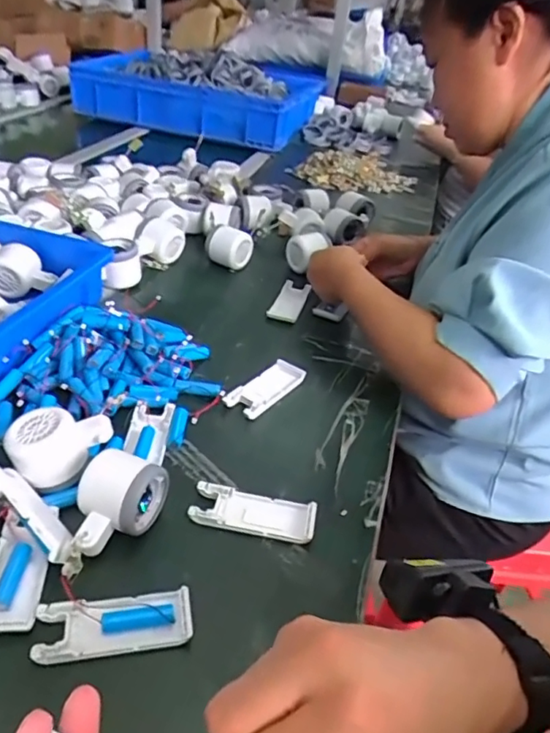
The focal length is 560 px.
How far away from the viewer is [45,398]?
1.772ft

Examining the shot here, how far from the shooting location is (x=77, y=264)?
2.409 ft

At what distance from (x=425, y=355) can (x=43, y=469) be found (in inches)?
14.74

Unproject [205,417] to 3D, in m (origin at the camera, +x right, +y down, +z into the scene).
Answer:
(-0.073, 0.054, 0.580)

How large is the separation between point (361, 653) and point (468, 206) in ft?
2.021

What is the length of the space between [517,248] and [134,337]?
1.327 ft

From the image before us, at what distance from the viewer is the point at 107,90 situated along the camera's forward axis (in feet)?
5.046

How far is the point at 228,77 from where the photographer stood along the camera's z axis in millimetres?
1605

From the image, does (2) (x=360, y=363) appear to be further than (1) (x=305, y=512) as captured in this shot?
Yes

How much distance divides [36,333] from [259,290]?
33.7 cm

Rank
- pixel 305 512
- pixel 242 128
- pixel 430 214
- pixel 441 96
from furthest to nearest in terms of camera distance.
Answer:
pixel 242 128 → pixel 430 214 → pixel 441 96 → pixel 305 512

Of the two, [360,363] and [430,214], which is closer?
[360,363]

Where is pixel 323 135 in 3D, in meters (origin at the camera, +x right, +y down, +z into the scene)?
(0.142, -0.674, 1.642)

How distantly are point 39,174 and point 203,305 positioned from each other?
1.543 ft

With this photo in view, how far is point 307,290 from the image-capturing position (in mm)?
811

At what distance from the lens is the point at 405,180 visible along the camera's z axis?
1.355 m

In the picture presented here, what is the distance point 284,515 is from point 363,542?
2.79 inches

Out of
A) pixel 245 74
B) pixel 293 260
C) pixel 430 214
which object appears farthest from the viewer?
pixel 245 74

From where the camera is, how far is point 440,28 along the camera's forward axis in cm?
59.3

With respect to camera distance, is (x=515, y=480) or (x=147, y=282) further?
(x=147, y=282)

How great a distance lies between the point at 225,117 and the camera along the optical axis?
1.440 m

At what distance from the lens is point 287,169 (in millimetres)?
1391

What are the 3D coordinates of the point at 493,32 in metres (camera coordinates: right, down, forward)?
(0.231, -0.354, 0.605)
